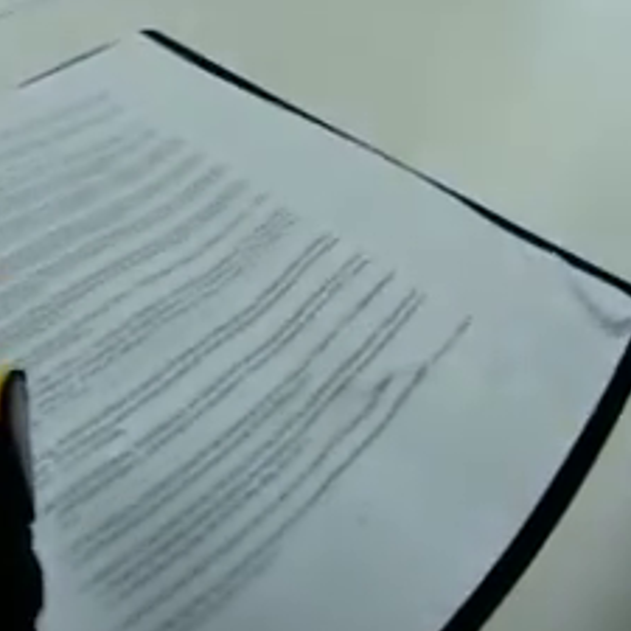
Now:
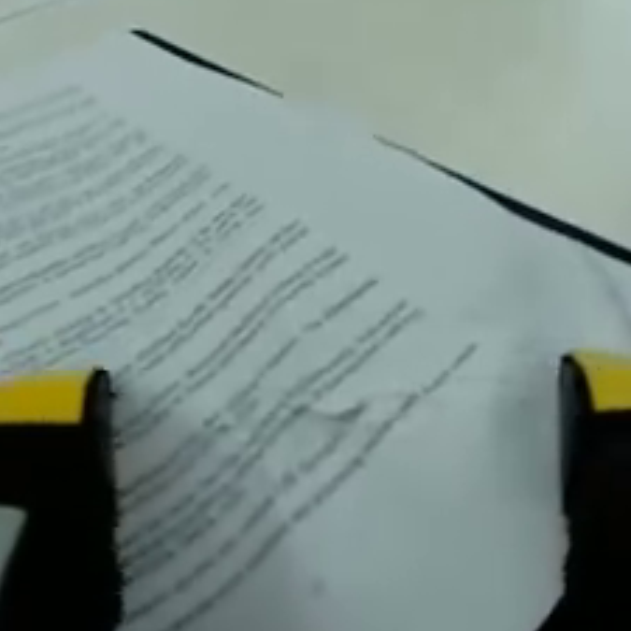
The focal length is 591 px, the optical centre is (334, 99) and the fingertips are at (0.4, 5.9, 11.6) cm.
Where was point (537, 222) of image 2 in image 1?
[519, 236]
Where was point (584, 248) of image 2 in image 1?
[554, 258]
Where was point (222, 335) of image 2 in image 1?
[278, 325]
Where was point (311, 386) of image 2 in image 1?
[351, 365]
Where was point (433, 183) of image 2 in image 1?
[437, 201]
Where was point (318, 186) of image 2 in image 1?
[340, 199]
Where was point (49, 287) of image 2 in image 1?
[114, 282]
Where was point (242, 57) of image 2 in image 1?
[253, 63]
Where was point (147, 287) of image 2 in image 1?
[203, 282]
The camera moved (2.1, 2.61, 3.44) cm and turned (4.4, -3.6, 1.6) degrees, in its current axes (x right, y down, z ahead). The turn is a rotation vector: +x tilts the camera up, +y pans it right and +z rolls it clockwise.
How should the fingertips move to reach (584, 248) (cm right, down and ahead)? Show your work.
Match in image 1: (554, 258)
Lens distortion: noticeable, but triangulation still works here
Corrected for the turn = (554, 258) rotated by (-4.4, 3.6, -1.6) degrees = (609, 306)
Parallax in y = 306 - 248 = 58 px
Pixels from centre = 306 - 99 = 207 px
Depth = (focal length * move down - pixels from centre * move ahead) / parallax = (591 * 2.61 - 207 * 3.44) / 58 = (1542.51 - 712.08) / 58 = 830.43 / 58 = 14.3 cm
Right of the camera ≈ 6.6 cm
Down from the camera ≈ 4.0 cm
Offset = (right, down, depth) - fingertips = (6.6, 4.0, 14.3) - (0.4, 5.9, 11.6) = (6.2, -1.9, 2.7) cm
Would the fingertips close on that exact spot? no
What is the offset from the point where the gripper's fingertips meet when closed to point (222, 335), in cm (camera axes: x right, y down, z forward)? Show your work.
Match in image 1: (278, 325)
Lens distortion: noticeable, but triangulation still works here
Corrected for the turn = (278, 325) rotated by (-4.4, 3.6, -1.6) degrees = (321, 379)
Parallax in x = 321 - 222 = 99 px
Pixels from centre = 321 - 334 = -13 px
Depth = (focal length * move right - pixels from centre * move ahead) / parallax = (591 * 2.1 - (-13) * 3.44) / 99 = (1241.1 - (-44.72)) / 99 = 1285.82 / 99 = 13.0 cm
Right of the camera ≈ -2.6 cm
Down from the camera ≈ 5.5 cm
Offset = (right, down, depth) - fingertips = (-2.6, 5.5, 13.0) - (0.4, 5.9, 11.6) = (-3.0, -0.4, 1.4) cm
Would the fingertips close on that exact spot? maybe
